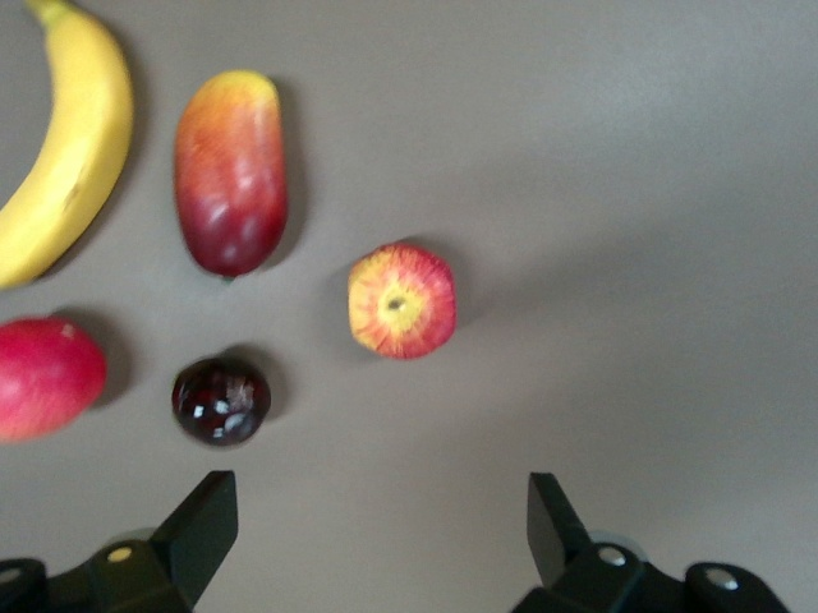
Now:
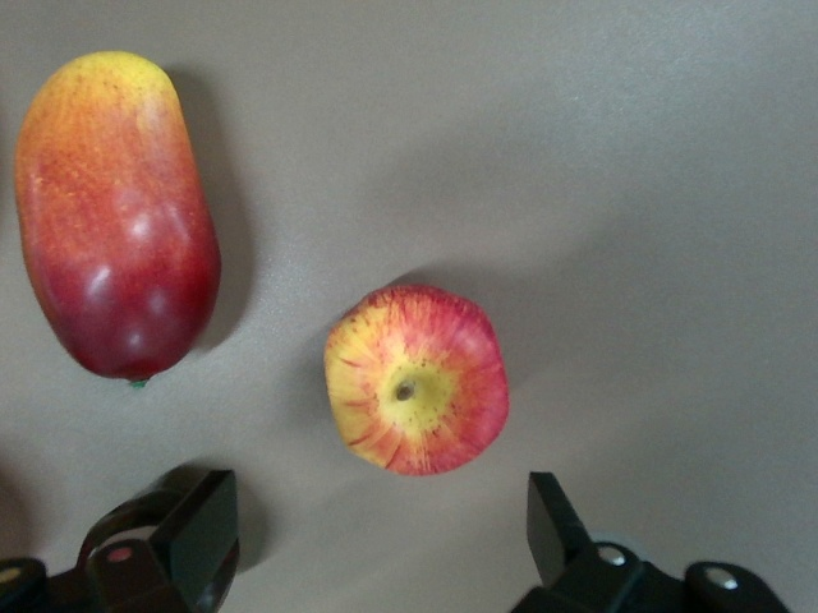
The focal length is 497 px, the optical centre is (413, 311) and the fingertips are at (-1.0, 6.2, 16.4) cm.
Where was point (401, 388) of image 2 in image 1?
[392, 303]
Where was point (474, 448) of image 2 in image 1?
[430, 345]
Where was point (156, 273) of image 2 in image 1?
[252, 213]
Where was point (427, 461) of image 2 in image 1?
[401, 349]
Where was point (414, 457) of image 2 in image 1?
[394, 346]
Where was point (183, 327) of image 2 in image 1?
[259, 249]
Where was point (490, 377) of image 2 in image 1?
[445, 303]
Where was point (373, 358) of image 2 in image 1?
[379, 281]
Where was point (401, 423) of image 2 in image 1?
[389, 323]
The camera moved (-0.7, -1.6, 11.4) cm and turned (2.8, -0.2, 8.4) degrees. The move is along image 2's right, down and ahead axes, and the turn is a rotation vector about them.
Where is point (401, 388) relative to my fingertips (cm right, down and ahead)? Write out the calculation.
Same point in image 1: (392, 303)
Lens distortion: small
With the camera's turn undone = (392, 303) rotated by (-2.8, 0.2, -8.4) degrees = (395, 330)
Shift in y = 330 − 388 = -58 px
Pixels from centre = 330 − 311 = 19 px
Depth = (focal length × move down − pixels from centre × move ahead) / shift = (497 × (-1.6) − 19 × 11.4) / (-58) = (-795.2 − 216.6) / (-58) = -1011.8 / (-58) = 17.4 cm
Right of the camera = (x − centre x) × depth / focal length = (401 − 413) × 17.4 / 497 = -0.4 cm
Down from the camera = (y − centre y) × depth / focal length = (388 − 311) × 17.4 / 497 = 2.7 cm
Offset = (right, down, depth) − fingertips = (-0.4, 2.7, 17.4) − (-1.0, 6.2, 16.4) = (0.6, -3.5, 1.0) cm
Between the fingers? no
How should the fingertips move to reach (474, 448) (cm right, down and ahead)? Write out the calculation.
Same point in image 1: (430, 345)
Lens distortion: small
With the camera's turn undone = (430, 345) rotated by (-2.8, 0.2, -8.4) degrees = (438, 366)
Shift in y = 366 − 448 = -82 px
Pixels from centre = 366 − 311 = 55 px
Depth = (focal length × move down − pixels from centre × move ahead) / shift = (497 × (-1.6) − 55 × 11.4) / (-82) = (-795.2 − 627) / (-82) = -1422.2 / (-82) = 17.3 cm
Right of the camera = (x − centre x) × depth / focal length = (474 − 413) × 17.3 / 497 = 2.1 cm
Down from the camera = (y − centre y) × depth / focal length = (448 − 311) × 17.3 / 497 = 4.8 cm
Offset = (right, down, depth) − fingertips = (2.1, 4.8, 17.3) − (-1.0, 6.2, 16.4) = (3.1, -1.4, 0.9) cm
Between the fingers? maybe
